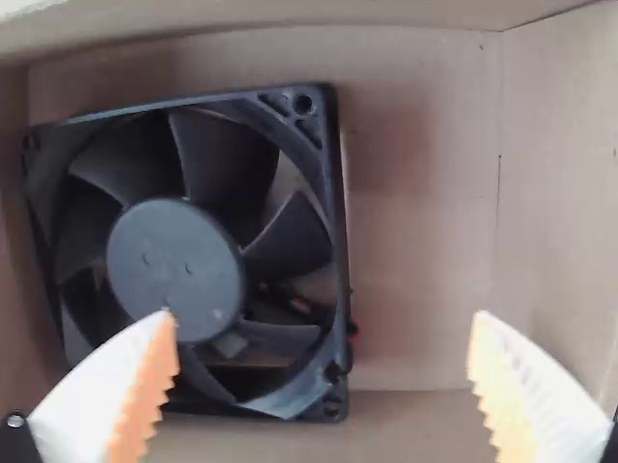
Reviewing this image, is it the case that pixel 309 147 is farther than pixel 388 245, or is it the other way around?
pixel 388 245

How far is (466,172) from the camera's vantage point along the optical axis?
0.160m

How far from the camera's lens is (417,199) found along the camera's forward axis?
0.541 feet

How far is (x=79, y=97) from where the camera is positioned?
17.0 centimetres

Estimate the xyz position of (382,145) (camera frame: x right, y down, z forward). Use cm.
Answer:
(2.0, -3.0, 16.1)

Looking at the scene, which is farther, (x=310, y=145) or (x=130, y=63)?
(x=130, y=63)

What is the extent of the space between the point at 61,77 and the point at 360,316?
0.141m

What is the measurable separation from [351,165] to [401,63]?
0.036 m

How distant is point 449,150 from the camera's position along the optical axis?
0.520 ft

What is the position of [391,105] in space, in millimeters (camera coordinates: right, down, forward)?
(23, -42, 156)

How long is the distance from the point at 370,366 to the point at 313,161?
0.082 meters

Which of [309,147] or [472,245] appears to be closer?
[309,147]

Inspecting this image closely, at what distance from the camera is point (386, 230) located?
170mm

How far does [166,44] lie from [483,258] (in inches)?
4.99

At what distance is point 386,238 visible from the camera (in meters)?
0.171

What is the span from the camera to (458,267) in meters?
0.170

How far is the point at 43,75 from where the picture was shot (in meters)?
0.169

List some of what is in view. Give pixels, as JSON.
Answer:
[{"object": "cooling fan", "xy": [183, 256]}]
